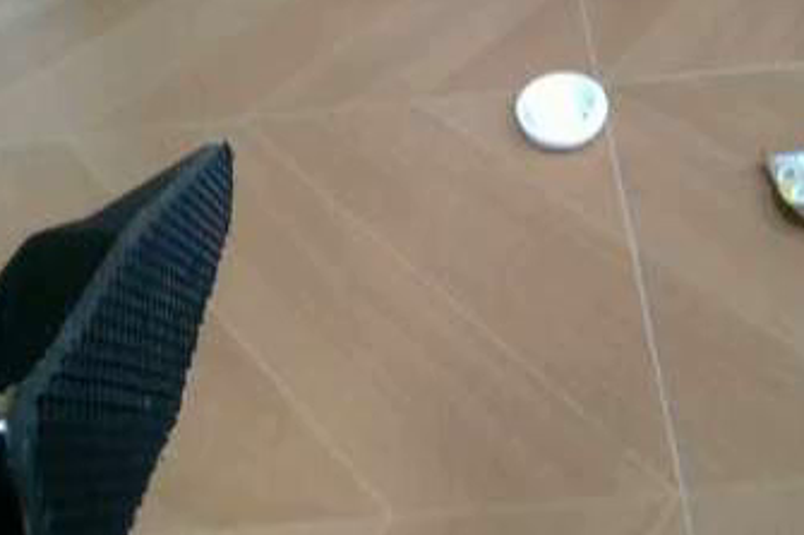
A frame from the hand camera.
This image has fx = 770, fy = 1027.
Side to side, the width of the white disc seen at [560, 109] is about 3.8 inches.
